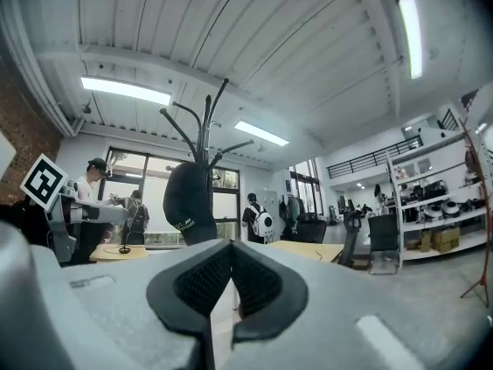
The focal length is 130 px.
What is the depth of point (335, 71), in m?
1.220
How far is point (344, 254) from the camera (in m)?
0.846
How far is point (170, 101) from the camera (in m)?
1.844
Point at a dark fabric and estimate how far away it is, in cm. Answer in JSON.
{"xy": [188, 212], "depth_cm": 34.4}
